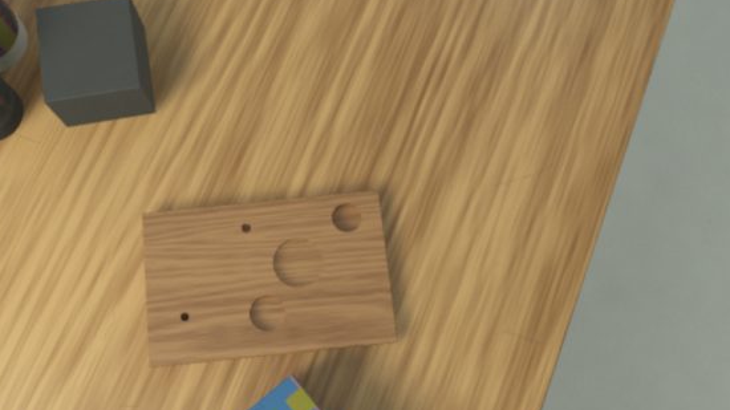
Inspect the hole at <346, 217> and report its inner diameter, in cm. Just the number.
2
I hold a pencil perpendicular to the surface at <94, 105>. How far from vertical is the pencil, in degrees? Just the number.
90
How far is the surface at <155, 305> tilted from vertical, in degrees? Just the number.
90
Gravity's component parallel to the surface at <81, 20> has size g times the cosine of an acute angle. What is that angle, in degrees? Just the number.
90
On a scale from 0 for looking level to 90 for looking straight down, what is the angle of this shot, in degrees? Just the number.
73
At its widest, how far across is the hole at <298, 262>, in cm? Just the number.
3
